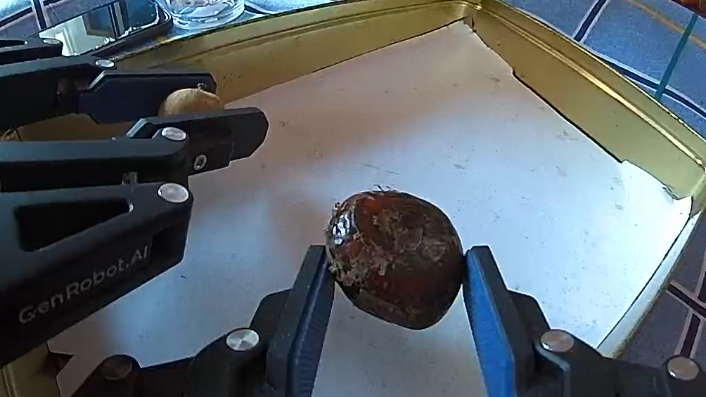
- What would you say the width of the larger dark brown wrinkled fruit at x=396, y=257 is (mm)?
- Best guess: 39 millimeters.
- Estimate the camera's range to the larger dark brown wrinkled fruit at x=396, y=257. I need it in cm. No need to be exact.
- About 11 centimeters from the camera.
